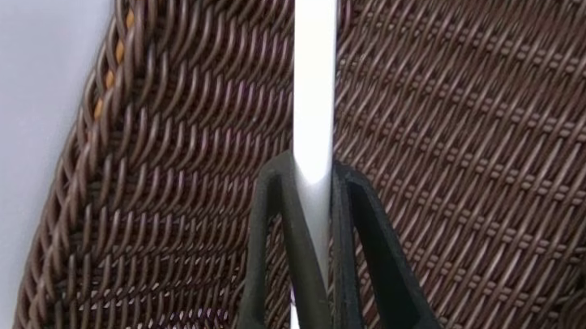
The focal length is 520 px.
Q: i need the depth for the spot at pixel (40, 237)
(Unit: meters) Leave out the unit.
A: 0.185
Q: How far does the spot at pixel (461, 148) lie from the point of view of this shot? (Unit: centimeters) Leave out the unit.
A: 21.1
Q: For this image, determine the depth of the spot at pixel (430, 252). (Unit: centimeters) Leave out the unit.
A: 21.4
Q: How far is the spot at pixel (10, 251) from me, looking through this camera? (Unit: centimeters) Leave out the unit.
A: 18.5
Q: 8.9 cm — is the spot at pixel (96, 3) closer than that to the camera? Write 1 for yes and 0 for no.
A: 0
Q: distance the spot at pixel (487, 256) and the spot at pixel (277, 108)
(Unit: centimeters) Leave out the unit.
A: 10.5
